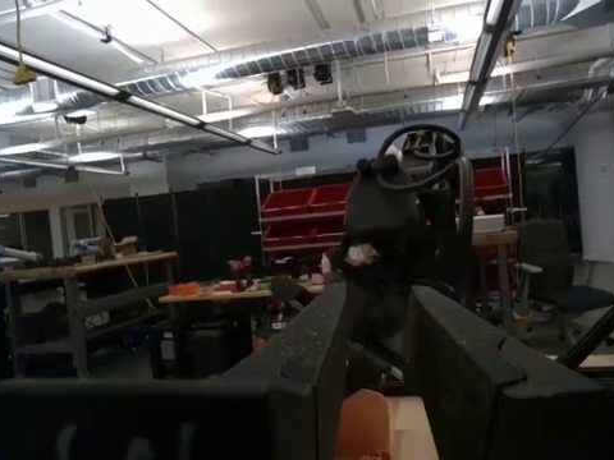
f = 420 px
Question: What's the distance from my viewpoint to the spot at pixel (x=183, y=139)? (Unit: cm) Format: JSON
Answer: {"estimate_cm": 510.8}

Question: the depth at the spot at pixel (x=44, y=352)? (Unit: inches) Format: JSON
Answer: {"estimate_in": 129.2}

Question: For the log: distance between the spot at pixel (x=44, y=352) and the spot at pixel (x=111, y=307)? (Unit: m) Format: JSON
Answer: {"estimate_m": 0.540}

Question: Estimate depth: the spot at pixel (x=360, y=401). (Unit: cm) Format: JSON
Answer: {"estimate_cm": 46.0}

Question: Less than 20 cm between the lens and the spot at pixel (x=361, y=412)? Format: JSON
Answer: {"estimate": false}

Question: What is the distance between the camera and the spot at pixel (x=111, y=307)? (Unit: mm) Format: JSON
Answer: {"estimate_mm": 3518}

